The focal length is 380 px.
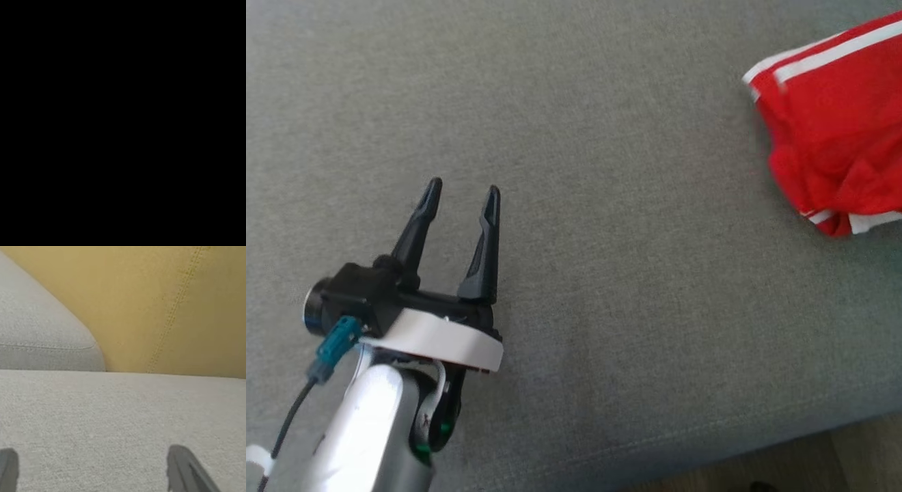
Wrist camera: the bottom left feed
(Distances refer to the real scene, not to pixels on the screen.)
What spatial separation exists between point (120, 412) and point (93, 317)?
42.0cm

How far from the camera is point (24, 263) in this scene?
0.993 m

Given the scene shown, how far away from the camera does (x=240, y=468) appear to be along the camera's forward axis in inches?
12.22

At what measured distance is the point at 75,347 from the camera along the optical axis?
1.979 feet

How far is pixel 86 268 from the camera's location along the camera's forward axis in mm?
763

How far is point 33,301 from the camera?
0.654m

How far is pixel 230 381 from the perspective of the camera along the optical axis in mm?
578

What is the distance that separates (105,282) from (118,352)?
131mm

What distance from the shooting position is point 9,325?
0.547m

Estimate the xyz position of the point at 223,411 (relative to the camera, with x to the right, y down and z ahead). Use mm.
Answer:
(108, 47, 420)

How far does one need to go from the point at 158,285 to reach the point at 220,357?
177 millimetres

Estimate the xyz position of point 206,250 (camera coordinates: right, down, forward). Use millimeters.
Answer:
(118, -165, 579)

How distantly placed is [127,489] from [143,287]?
0.446 metres

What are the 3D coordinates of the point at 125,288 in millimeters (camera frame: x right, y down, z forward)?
(2, -134, 668)

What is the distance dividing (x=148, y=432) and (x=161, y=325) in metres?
0.331

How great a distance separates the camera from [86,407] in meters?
0.331

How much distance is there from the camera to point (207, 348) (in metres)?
0.664
